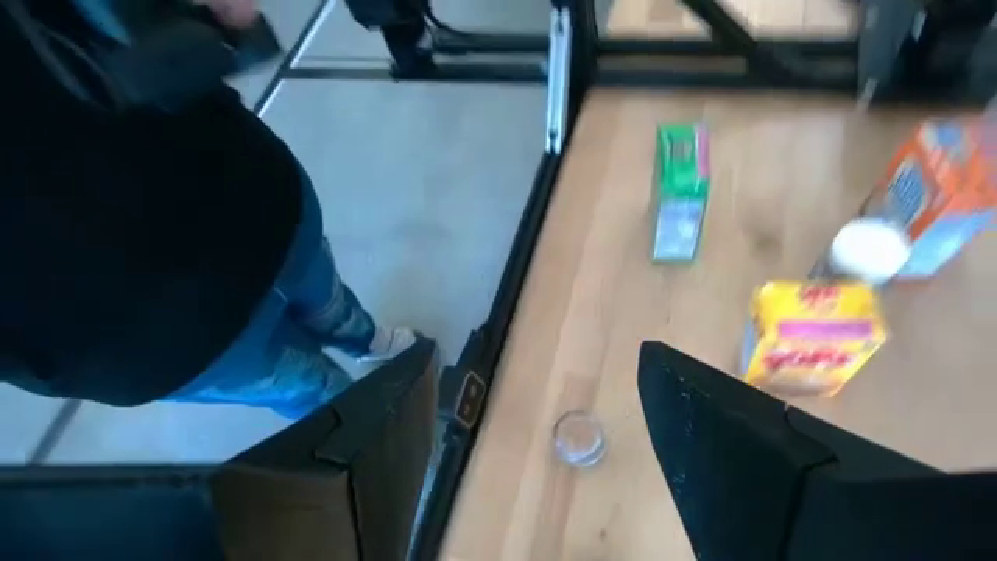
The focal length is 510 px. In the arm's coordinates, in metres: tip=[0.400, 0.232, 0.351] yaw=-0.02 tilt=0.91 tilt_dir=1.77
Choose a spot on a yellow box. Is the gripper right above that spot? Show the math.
Yellow box: pixel (815, 335)
Where the gripper would land: (628, 513)
Gap right in the image ≈ 0.136 m
Gap up in the image ≈ 0.092 m
Image right, in the arm's axes = (cos(yaw), sin(yaw)) = (cos(-0.02), sin(-0.02)) = (1.000, -0.020)
Image up, in the arm's axes = (-sin(yaw), cos(yaw)) = (0.020, 1.000)
Move = gap right × image right + gap up × image up = 0.136 × (1.000, -0.020) + 0.092 × (0.020, 1.000) = (0.138, 0.089) m
Goal = tip + move = (0.400, 0.232) + (0.138, 0.089) = (0.538, 0.321) m
Length of the move = √(0.138² + 0.089²) = 0.164 m
Lined up (within 0.02 m)? 0.164 ≥ 0.02, so no
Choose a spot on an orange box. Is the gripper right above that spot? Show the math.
Orange box: pixel (937, 192)
Where the gripper would land: (628, 513)
Gap right in the image ≈ 0.242 m
Gap up in the image ≈ 0.192 m
Image right, in the arm's axes = (cos(yaw), sin(yaw)) = (cos(-0.02), sin(-0.02)) = (1.000, -0.020)
Image up, in the arm's axes = (-sin(yaw), cos(yaw)) = (0.020, 1.000)
Move = gap right × image right + gap up × image up = 0.242 × (1.000, -0.020) + 0.192 × (0.020, 1.000) = (0.246, 0.187) m
Goal = tip + move = (0.400, 0.232) + (0.246, 0.187) = (0.646, 0.419) m
Length of the move = √(0.246² + 0.187²) = 0.309 m
Lined up (within 0.02 m)? 0.309 ≥ 0.02, so no
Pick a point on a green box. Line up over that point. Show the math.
Green box: pixel (679, 186)
Where the gripper would land: (628, 513)
Gap right in the image ≈ 0.074 m
Gap up in the image ≈ 0.228 m
Image right, in the arm's axes = (cos(yaw), sin(yaw)) = (cos(-0.02), sin(-0.02)) = (1.000, -0.020)
Image up, in the arm's axes = (-sin(yaw), cos(yaw)) = (0.020, 1.000)
Move = gap right × image right + gap up × image up = 0.074 × (1.000, -0.020) + 0.228 × (0.020, 1.000) = (0.079, 0.227) m
Goal = tip + move = (0.400, 0.232) + (0.079, 0.227) = (0.479, 0.459) m
Length of the move = √(0.079² + 0.227²) = 0.240 m
Lined up to begin with (within 0.02 m)? 0.240 ≥ 0.02, so no
